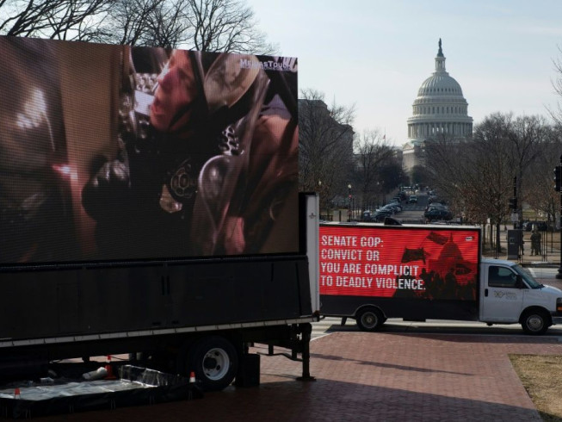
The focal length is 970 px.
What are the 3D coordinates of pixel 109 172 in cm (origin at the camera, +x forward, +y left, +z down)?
(1366, 243, -54)

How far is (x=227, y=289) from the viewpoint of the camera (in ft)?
48.1

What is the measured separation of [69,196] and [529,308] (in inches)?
539

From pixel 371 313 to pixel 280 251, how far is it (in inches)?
352

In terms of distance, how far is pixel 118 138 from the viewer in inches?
542

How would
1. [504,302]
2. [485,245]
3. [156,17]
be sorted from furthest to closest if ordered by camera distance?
[485,245], [156,17], [504,302]

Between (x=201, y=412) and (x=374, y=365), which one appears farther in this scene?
(x=374, y=365)

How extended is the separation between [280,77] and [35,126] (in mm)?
4089

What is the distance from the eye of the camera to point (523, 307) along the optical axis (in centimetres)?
2334

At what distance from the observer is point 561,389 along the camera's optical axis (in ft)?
51.8

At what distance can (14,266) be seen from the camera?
504 inches

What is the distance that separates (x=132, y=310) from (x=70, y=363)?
5.94ft

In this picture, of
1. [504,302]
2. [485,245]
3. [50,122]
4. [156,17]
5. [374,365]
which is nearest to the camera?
[50,122]

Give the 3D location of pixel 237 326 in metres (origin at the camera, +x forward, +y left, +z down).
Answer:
(14.74, 0.66, 1.77)

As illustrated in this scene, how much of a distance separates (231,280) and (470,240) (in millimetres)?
10202

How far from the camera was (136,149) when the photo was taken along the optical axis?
13.9 m

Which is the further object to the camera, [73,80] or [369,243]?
[369,243]

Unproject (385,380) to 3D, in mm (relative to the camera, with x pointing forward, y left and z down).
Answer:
(16778, -1809, 2938)

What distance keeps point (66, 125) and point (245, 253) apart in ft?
11.3

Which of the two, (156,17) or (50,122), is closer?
(50,122)

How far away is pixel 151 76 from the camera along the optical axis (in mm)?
14027

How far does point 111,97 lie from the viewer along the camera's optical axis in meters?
13.7

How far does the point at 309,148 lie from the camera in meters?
68.8
